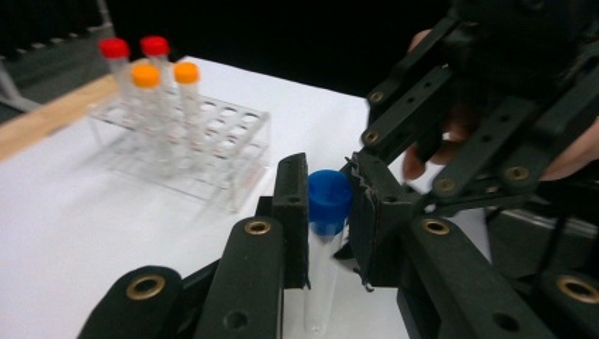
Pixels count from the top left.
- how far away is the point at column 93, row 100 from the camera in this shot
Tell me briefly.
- About 0.463 m from the camera.
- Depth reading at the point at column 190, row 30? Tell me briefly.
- Around 1.130 m.
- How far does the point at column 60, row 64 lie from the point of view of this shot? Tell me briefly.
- Roughly 1.778 m from the viewpoint.
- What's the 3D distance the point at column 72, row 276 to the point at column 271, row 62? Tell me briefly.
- About 0.886 m apart.
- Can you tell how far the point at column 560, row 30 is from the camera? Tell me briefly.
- Around 0.106 m.
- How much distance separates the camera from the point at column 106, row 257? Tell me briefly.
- I'd estimate 0.254 m.
